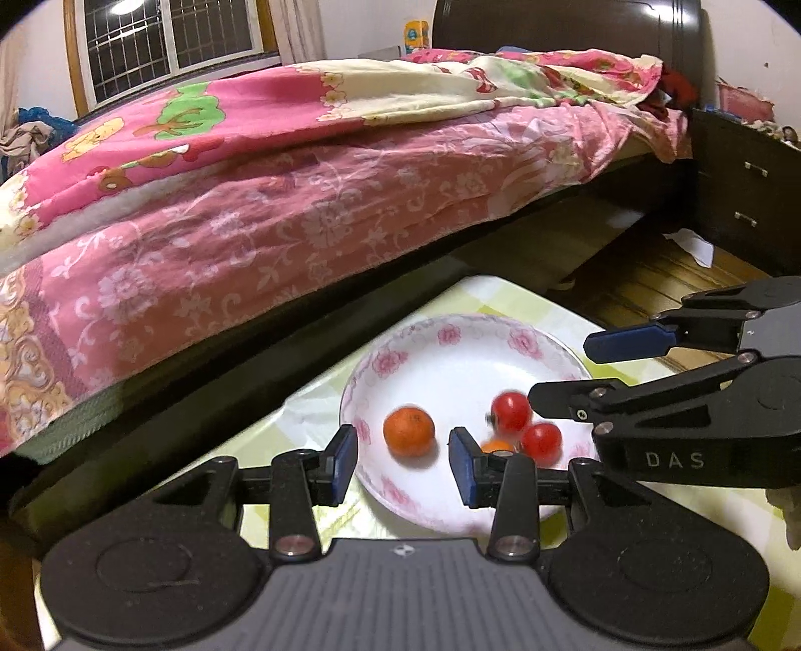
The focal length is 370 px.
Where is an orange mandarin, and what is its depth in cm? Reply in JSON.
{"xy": [408, 431], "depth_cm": 23.4}
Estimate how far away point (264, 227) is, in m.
0.248
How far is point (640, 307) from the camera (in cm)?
76.4
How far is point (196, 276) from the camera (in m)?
0.226
